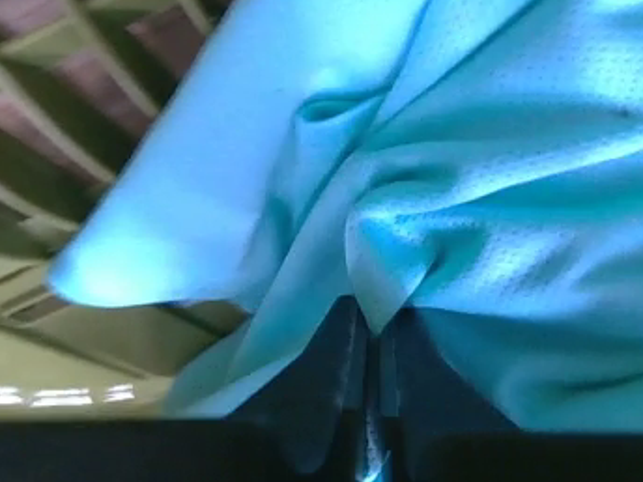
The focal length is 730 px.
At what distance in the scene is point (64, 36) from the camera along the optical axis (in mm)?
126

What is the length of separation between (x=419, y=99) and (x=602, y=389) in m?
0.06

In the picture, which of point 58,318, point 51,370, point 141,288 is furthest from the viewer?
point 51,370

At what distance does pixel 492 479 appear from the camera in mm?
32

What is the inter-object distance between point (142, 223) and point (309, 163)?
0.119 feet

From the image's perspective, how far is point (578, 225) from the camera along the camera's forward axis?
116 mm

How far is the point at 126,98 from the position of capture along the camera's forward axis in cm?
14.3

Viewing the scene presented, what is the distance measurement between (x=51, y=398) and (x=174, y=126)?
5.23 inches

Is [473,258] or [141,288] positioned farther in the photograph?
[141,288]

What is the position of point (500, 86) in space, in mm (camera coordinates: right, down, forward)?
(28, -24, 112)

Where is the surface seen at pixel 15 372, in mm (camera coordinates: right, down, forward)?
(-86, 37, 216)

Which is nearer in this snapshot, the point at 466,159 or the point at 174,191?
the point at 466,159

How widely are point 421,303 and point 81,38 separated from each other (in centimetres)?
7.3

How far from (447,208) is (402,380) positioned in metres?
0.04

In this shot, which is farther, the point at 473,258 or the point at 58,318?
the point at 58,318

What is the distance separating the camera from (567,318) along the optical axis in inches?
4.81

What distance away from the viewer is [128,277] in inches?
6.03

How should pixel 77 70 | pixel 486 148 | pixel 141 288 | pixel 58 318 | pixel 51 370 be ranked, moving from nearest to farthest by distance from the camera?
pixel 486 148 < pixel 77 70 < pixel 141 288 < pixel 58 318 < pixel 51 370

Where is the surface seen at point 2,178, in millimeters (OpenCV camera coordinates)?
(-63, -13, 151)

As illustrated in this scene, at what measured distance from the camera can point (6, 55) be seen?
127mm

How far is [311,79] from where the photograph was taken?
0.12 m

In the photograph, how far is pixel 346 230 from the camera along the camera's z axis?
124mm
